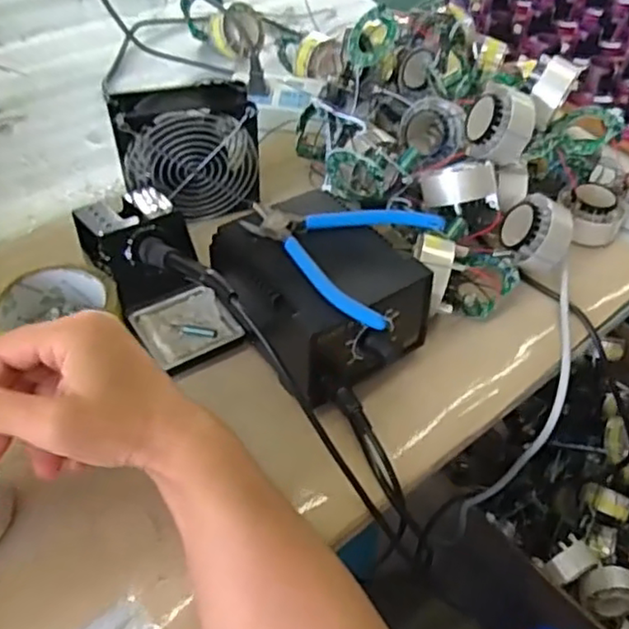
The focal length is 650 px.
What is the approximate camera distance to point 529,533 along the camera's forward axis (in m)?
0.82

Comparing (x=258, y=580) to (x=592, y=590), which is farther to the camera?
(x=592, y=590)

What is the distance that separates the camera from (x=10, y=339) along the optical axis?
1.226 feet

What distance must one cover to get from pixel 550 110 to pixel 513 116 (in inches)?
2.81

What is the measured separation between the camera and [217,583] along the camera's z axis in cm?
36.4

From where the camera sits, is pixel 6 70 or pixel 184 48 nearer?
pixel 6 70

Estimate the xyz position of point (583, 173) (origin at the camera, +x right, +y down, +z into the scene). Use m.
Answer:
(0.275, -0.144, 0.636)

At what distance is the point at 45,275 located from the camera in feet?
1.76

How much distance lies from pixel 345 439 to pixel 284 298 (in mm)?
114

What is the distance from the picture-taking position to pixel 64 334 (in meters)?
0.36

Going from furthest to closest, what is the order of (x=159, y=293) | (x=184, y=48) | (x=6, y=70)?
(x=184, y=48), (x=6, y=70), (x=159, y=293)

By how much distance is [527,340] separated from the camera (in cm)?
58.3

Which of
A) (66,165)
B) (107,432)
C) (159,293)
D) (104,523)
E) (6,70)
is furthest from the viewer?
(6,70)

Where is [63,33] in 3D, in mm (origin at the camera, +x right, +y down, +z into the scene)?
(-344, -390, 937)

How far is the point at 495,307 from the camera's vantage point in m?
0.55

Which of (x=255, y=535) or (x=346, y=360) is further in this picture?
(x=346, y=360)

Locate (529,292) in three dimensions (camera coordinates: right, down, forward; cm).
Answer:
(19.7, -2.0, 57.5)

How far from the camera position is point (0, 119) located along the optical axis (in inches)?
29.30

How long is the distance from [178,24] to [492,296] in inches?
25.48

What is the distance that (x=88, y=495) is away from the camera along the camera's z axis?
0.45m

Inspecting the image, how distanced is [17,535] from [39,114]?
0.51 meters

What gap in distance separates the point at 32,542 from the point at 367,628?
225 millimetres

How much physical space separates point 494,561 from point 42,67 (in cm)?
80.7
